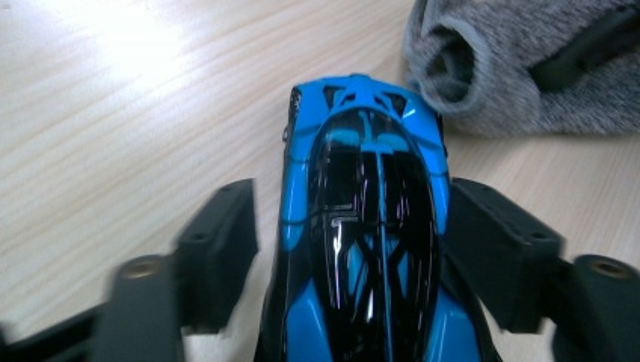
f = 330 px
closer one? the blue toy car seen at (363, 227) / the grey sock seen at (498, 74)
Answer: the blue toy car
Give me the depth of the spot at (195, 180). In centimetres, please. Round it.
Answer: approximately 14cm
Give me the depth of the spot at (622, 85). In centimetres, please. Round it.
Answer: approximately 16cm
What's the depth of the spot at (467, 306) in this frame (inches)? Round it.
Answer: approximately 4in
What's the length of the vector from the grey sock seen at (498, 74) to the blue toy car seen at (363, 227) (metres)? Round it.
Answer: approximately 0.09m
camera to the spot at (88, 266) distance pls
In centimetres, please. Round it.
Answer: approximately 12cm
